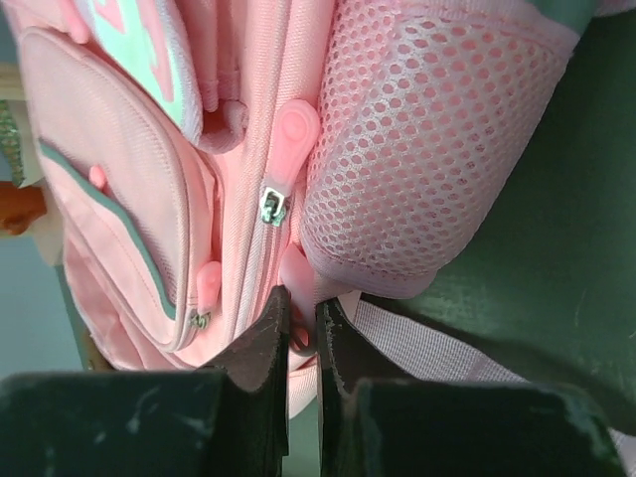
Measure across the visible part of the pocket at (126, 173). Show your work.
Actual size ≈ 17.8 cm
Edge pixels: (49, 31), (206, 318)
Size in the image = √((206 − 49)² + (318 − 31)²) = 327 px
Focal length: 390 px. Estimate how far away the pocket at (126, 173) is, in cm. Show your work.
Distance = focal length × actual size ÷ size in the image = 390 × 17.8 ÷ 327 = 21.2 cm
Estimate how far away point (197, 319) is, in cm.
19.8
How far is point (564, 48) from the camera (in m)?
0.08
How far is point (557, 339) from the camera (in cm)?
12.9
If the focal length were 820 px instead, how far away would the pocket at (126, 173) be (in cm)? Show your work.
Distance = focal length × actual size ÷ size in the image = 820 × 17.8 ÷ 327 = 44.6 cm
